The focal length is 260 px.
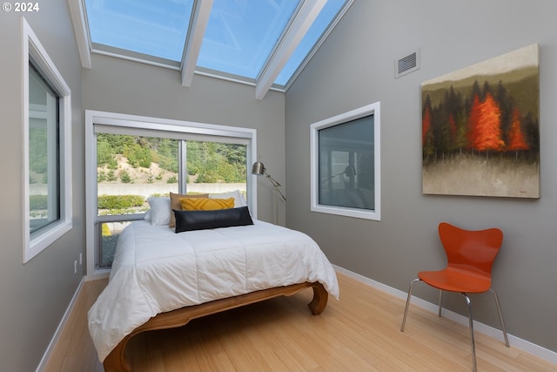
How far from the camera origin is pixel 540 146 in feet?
5.63

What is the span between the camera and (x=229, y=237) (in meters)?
2.11

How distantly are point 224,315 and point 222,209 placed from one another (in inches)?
39.2

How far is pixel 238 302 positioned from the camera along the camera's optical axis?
1.89m

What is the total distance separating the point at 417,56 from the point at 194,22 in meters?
2.31

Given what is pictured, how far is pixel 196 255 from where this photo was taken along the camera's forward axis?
1758 millimetres

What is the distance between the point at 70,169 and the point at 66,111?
0.53 metres

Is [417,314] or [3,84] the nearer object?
[3,84]

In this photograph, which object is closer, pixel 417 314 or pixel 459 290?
pixel 459 290

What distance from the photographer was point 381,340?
74.9 inches

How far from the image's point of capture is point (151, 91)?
11.4ft

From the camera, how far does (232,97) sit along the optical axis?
4.04 metres

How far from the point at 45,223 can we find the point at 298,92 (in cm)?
348

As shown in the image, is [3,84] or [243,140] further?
[243,140]

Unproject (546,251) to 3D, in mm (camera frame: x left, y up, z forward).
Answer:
(-1764, -430, 1708)

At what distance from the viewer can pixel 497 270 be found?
76.6 inches

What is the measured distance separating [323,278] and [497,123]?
1758 millimetres

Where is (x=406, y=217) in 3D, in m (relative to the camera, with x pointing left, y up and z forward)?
(-1.27, -0.31, 2.57)

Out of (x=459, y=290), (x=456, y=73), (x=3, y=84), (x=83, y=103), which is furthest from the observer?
(x=83, y=103)

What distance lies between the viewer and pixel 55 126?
89.3 inches

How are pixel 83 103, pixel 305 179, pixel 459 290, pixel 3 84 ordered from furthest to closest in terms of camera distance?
pixel 305 179, pixel 83 103, pixel 459 290, pixel 3 84

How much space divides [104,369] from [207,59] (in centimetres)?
355

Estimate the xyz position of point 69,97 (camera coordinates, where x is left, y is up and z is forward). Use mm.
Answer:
(1956, 830, 2422)
